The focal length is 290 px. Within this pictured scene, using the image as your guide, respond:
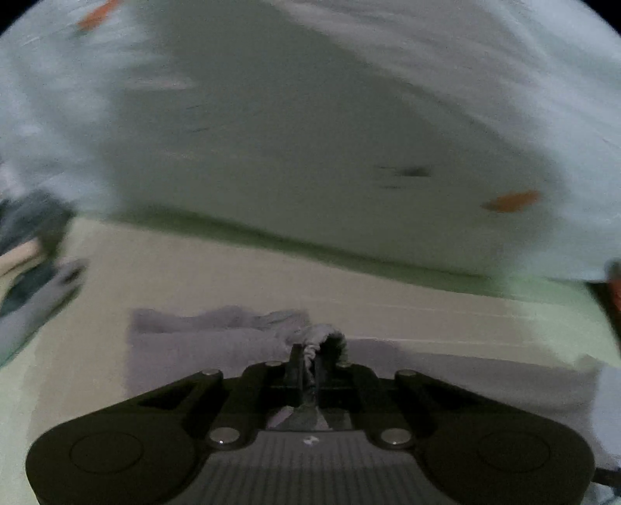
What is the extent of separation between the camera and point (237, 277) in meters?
0.301

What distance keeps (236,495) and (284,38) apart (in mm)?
257

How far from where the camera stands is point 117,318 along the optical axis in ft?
0.787

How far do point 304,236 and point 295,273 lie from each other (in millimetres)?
46

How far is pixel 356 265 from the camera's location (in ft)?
1.117

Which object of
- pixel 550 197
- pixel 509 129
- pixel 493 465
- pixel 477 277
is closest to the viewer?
pixel 493 465

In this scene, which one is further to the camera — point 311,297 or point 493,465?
point 311,297

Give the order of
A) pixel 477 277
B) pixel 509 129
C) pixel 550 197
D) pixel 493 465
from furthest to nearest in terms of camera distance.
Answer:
pixel 477 277 → pixel 550 197 → pixel 509 129 → pixel 493 465

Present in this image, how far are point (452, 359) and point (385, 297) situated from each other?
0.331 feet

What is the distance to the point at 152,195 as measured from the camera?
0.298 metres

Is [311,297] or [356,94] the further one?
[311,297]

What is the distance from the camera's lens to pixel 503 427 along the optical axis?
54 millimetres

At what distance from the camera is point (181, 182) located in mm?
282

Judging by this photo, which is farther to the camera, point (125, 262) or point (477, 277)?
point (477, 277)

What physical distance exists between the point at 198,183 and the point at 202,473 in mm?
295

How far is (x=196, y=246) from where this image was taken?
32.2cm

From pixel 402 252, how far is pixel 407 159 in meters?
0.124

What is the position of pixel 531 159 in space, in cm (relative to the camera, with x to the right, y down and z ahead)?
(22.7, -12.7, 21.4)

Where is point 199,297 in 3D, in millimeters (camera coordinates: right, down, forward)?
(-114, 15, 275)

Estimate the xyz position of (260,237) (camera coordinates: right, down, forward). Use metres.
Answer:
(-0.064, -0.055, 0.349)

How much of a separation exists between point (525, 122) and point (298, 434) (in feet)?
0.994

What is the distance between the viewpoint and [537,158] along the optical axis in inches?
8.33

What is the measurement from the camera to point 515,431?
2.02 inches
